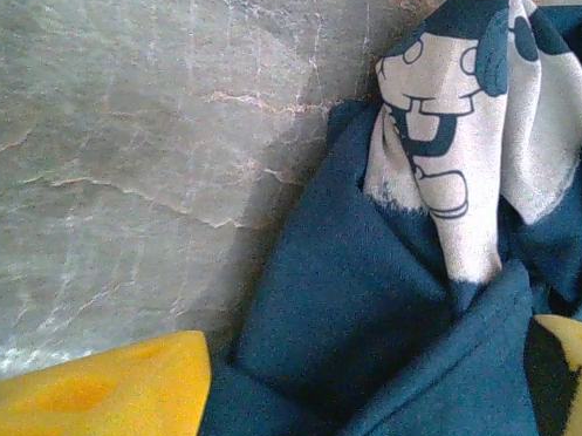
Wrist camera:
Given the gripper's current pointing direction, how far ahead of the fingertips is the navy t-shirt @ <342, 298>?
5.7 centimetres
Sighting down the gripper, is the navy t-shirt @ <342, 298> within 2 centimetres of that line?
no
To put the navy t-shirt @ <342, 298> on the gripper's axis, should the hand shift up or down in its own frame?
down
